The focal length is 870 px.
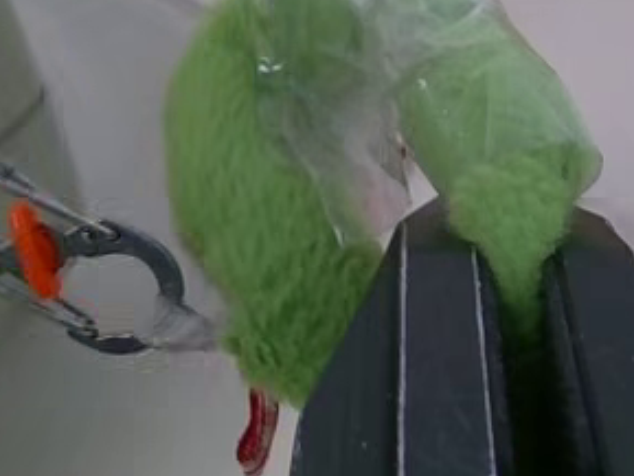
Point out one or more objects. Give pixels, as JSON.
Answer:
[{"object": "small metal clip", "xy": [73, 275]}]

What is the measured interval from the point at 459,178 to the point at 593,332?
0.071 ft

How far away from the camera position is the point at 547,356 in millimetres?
70

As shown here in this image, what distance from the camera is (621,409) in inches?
2.43

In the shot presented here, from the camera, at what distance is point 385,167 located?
104mm

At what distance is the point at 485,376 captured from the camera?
2.50 inches

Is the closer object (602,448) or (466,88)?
(602,448)

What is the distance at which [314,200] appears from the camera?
0.322 ft

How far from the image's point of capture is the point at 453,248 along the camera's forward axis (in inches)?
2.96

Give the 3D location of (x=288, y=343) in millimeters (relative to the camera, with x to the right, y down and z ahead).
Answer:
(-3, 11, 95)

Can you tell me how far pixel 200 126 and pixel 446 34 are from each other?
1.24 inches

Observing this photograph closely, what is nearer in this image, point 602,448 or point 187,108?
point 602,448

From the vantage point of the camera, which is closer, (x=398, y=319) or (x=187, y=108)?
(x=398, y=319)

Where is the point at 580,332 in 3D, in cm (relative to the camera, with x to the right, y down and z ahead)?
(2.0, 0.7, 6.6)

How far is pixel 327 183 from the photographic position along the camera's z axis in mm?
100

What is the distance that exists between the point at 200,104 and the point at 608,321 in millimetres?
59

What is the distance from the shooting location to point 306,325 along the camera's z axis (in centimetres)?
9.4

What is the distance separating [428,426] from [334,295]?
3.4 cm
